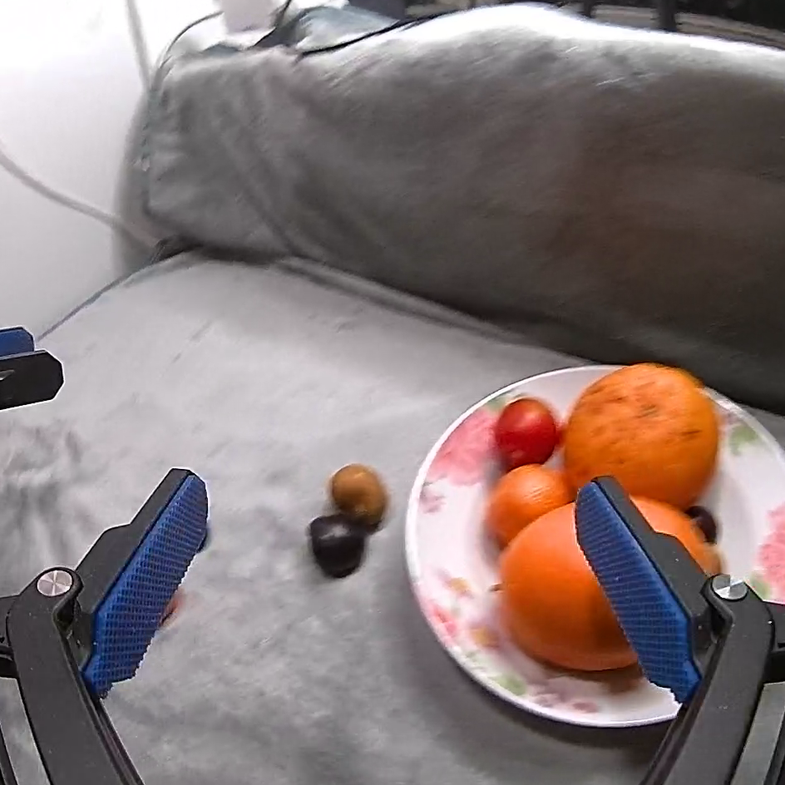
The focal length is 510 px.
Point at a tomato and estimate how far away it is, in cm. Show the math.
Location: (525, 428)
Edges: (494, 437), (558, 426)
Apparent span = √((558 - 494)² + (437 - 426)²) = 65 px
Physical span ≈ 2.9 cm
Distance = focal length · physical span / apparent span = 510 · 2.9 / 65 = 22.8 cm
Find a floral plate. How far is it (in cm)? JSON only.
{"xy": [756, 499], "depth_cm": 18.1}
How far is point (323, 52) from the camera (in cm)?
31.0
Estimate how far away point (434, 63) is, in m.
0.264
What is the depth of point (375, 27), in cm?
30.6
